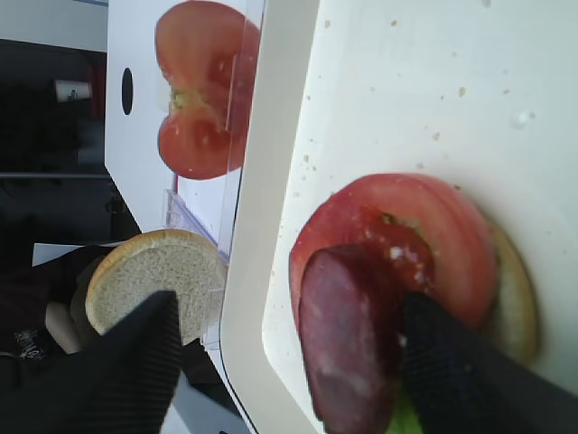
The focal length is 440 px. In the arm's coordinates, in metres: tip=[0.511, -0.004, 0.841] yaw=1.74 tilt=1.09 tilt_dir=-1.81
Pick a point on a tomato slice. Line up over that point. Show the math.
Tomato slice: pixel (404, 212)
Spot straight below the gripper: (331, 318)
Gap right in the image ~ 0.003 m
Gap up in the image ~ 0.030 m
Image right, in the arm's axes = (cos(yaw), sin(yaw)) = (cos(1.74), sin(1.74)) = (-0.168, 0.986)
Image up, in the arm's axes = (-sin(yaw), cos(yaw)) = (-0.986, -0.168)
Move = gap right * image right + gap up * image up = 0.003 * (-0.168, 0.986) + 0.030 * (-0.986, -0.168) = (-0.030, -0.002) m
New position = tip + move = (0.511, -0.004) + (-0.030, -0.002) = (0.481, -0.006) m
Length of the move = sqrt((-0.030)**2 + (-0.002)**2) = 0.030 m
Already lined up (within 0.02 m)? 0.030 >= 0.02, so no
